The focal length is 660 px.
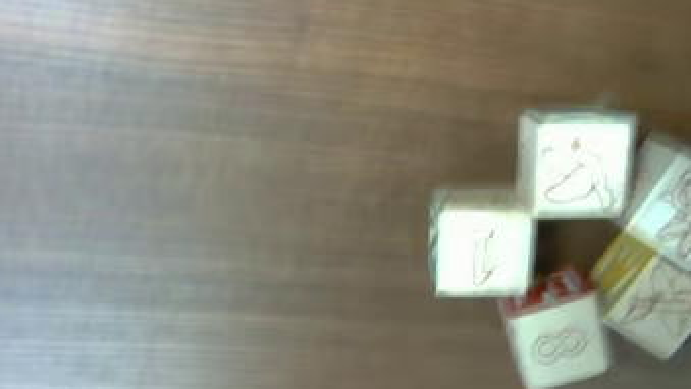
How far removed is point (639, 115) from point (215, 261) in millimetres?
157

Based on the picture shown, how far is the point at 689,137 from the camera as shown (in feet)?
0.721

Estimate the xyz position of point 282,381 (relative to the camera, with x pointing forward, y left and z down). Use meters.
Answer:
(0.253, 0.023, 0.072)

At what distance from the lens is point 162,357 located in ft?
0.829

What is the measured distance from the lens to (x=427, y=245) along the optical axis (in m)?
0.236

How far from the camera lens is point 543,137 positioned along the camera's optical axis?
0.194 meters

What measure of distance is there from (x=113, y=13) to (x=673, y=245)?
7.53 inches

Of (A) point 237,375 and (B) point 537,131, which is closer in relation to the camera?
(B) point 537,131

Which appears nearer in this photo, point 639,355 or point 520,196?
point 520,196

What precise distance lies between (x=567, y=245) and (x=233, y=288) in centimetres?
12.2

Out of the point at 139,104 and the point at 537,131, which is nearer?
the point at 537,131

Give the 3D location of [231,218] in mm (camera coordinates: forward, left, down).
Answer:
(237, 38, 9)

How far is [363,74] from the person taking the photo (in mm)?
222

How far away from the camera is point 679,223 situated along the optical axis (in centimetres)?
19.7

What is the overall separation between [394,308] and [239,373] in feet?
0.210

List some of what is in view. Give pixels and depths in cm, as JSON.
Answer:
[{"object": "circle", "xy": [588, 257], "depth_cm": 23.4}]

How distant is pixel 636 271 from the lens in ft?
0.674

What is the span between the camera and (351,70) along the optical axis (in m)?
0.222
